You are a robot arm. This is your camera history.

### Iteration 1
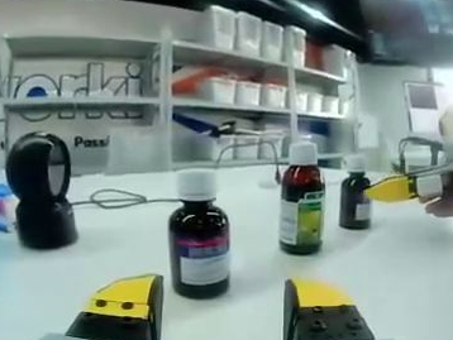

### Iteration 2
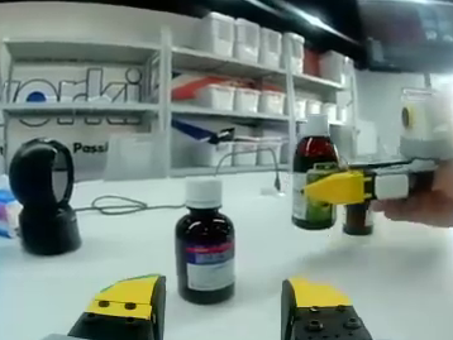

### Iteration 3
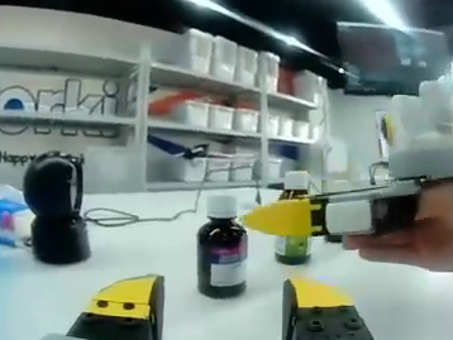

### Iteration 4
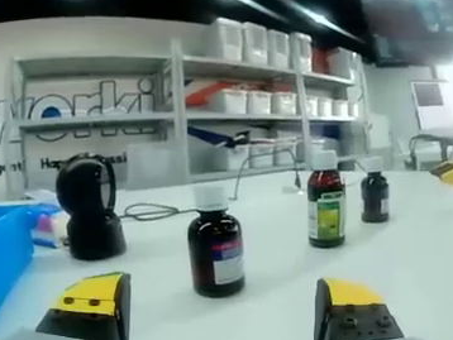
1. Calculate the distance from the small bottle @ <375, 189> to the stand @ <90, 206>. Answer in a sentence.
It comes to 40cm.
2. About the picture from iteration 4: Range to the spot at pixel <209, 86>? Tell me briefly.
Estimated at 307cm.
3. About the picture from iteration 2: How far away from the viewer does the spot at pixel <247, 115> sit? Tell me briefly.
Close to 166cm.
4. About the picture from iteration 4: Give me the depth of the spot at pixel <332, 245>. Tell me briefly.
30cm.
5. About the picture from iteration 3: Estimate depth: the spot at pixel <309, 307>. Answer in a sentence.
The depth is 9cm.
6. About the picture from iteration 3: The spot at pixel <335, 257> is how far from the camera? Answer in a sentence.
Its depth is about 34cm.
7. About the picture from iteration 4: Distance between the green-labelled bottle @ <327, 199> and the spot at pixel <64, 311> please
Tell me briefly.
approx 28cm
